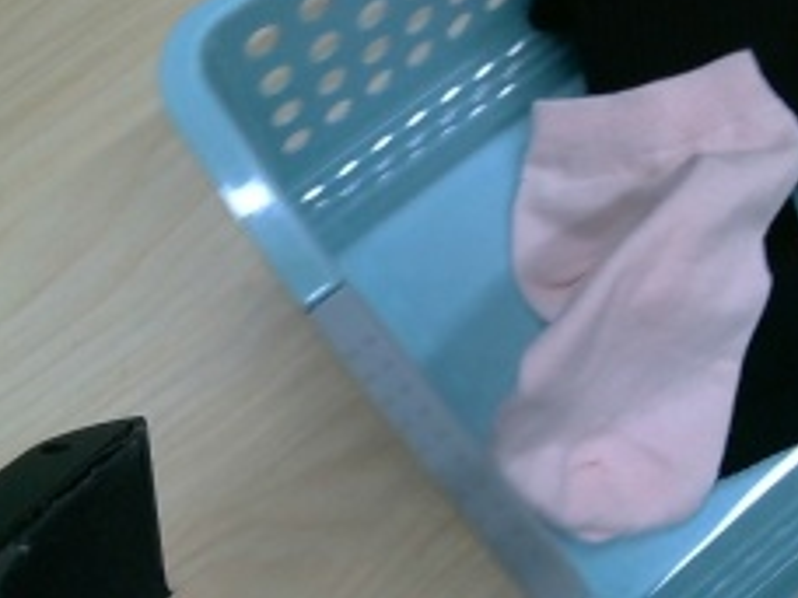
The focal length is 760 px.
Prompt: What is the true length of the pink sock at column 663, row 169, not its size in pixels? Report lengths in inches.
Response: Best guess, 5.4 inches.

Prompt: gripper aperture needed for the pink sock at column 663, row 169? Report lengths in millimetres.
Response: About 72 millimetres, judging by the image.

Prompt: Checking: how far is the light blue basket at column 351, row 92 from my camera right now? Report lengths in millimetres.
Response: Maybe 216 millimetres.

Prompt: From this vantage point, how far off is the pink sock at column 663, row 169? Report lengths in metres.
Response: Its depth is about 0.219 metres.

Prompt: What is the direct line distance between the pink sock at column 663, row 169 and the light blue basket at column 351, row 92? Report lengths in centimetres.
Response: Just about 9.2 centimetres.

